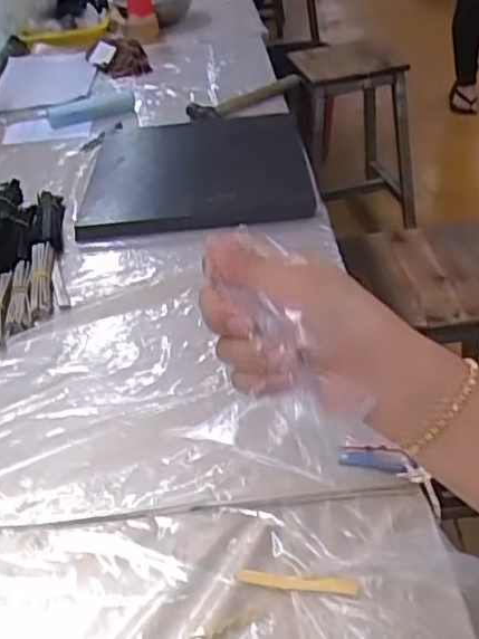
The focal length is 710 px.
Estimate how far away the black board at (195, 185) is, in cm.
97.9
